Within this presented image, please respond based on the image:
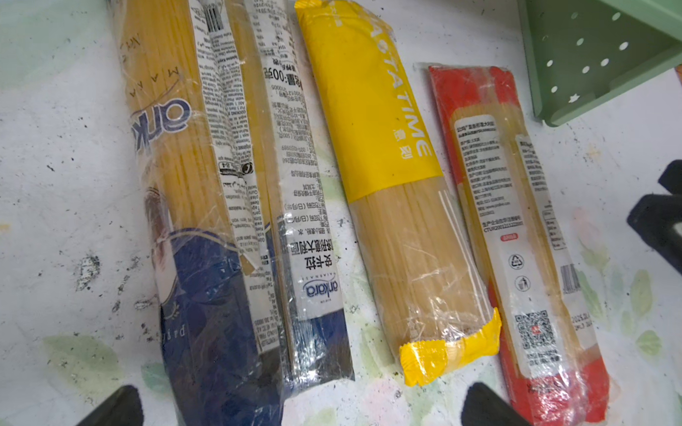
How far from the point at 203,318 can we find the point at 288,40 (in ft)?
0.60

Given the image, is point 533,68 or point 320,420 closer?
point 320,420

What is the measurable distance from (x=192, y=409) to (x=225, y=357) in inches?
0.92

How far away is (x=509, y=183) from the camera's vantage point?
0.28 metres

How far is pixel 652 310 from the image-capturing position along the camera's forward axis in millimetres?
373

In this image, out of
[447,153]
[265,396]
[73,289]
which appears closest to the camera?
[265,396]

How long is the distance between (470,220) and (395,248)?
0.295ft

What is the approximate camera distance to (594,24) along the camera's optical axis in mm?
339

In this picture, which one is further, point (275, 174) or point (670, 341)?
point (670, 341)

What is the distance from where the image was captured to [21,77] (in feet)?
0.58

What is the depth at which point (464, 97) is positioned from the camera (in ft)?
0.96

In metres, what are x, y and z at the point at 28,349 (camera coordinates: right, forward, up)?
(-0.160, 0.151, -0.065)

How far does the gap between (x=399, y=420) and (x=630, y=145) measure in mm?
418

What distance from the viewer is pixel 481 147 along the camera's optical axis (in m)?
0.28

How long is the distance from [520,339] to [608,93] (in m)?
0.21

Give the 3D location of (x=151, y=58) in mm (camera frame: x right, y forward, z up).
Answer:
(-99, 164, 76)

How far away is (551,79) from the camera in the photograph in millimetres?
371

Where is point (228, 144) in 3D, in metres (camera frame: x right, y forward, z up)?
(-0.060, 0.170, 0.034)

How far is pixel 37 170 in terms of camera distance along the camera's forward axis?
17.0 centimetres

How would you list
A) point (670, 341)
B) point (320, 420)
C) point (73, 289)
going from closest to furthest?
point (73, 289)
point (320, 420)
point (670, 341)

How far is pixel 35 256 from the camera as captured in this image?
16.1 centimetres

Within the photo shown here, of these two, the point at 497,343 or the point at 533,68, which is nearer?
the point at 497,343

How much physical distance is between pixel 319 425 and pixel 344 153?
0.17 m
